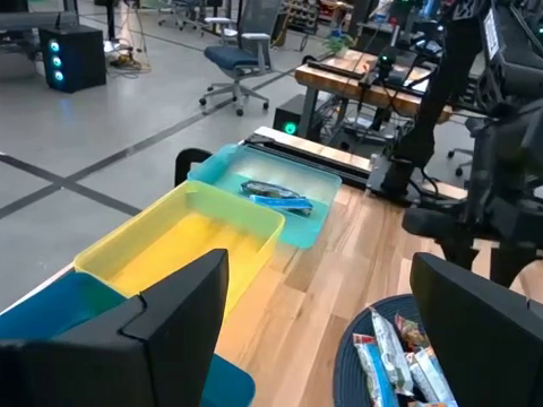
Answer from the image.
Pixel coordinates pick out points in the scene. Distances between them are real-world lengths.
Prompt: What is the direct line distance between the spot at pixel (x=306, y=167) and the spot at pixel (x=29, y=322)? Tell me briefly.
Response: Looks like 55.1 cm.

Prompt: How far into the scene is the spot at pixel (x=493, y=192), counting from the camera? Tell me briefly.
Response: It's 38.1 cm away.

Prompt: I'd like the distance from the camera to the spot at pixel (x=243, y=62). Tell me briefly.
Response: Its depth is about 333.7 cm.

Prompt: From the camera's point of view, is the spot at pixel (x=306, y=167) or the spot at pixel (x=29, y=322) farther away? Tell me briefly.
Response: The more distant is the spot at pixel (x=306, y=167).

